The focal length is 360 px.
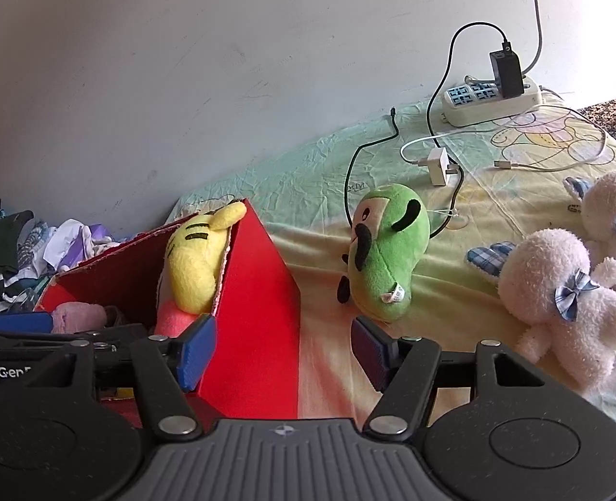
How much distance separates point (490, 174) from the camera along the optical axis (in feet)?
1.328

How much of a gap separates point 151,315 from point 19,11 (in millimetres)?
739

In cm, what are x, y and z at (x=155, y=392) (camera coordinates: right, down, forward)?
(-3.1, 3.0, 6.5)

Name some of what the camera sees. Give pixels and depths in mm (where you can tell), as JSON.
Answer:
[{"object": "green plush", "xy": [390, 252], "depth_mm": 299}, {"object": "loose charger cable", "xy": [358, 148]}, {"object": "bed sheet", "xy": [336, 170], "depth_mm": 568}]

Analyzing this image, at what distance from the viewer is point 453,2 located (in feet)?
1.655

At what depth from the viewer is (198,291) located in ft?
0.746

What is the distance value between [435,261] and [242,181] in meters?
0.450

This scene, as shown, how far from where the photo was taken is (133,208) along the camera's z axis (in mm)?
802

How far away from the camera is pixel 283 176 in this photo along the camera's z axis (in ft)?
2.066

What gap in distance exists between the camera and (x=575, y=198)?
29.3cm

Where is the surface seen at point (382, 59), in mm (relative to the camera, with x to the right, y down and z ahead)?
(143, -349, 589)

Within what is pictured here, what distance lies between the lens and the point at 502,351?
83 millimetres

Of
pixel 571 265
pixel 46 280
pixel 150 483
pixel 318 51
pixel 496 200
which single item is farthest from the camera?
pixel 46 280

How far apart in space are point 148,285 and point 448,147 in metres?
0.443

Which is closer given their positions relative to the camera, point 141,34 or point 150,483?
point 150,483

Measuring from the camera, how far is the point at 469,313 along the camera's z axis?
11.18 inches

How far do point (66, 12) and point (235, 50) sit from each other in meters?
0.384

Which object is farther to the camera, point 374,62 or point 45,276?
point 45,276
